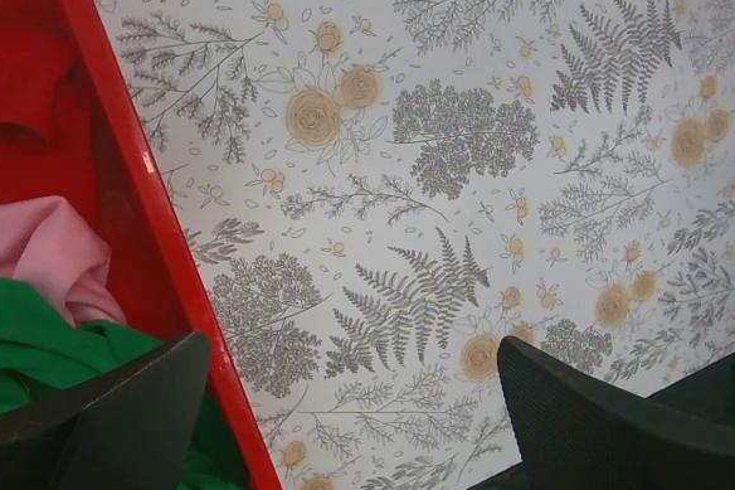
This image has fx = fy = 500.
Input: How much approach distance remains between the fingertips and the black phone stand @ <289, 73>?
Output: No black phone stand in view, so I can't say.
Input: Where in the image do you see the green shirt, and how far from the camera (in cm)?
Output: <24, 343>, 21.7cm
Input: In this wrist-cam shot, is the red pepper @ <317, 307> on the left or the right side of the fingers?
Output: I can't spot any red pepper.
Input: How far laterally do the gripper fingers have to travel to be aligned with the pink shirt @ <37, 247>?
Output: Around 15.8cm left.
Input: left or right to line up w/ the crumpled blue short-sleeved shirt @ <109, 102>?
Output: I can't find the crumpled blue short-sleeved shirt in this picture.
